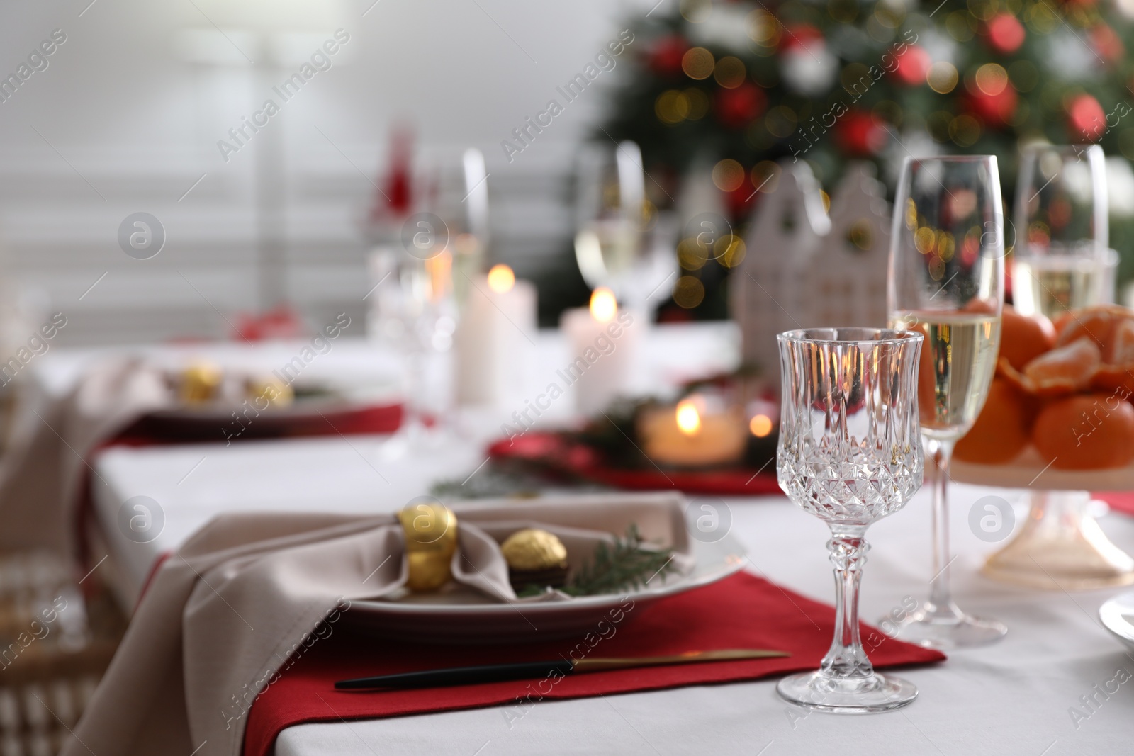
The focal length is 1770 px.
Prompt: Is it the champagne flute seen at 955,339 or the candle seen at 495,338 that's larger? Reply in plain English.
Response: It'd be the champagne flute.

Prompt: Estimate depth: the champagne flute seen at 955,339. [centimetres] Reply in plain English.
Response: Its depth is about 92.3 centimeters.

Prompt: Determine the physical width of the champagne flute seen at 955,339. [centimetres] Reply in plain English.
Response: Roughly 5.8 centimeters.

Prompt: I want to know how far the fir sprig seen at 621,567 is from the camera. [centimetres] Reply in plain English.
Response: It's 92.9 centimeters away.

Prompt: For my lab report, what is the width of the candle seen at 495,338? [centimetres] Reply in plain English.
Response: 6.6 centimeters

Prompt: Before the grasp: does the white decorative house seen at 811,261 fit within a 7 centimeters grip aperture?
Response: Nope

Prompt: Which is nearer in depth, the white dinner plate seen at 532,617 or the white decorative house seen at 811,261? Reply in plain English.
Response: The white dinner plate is nearer.

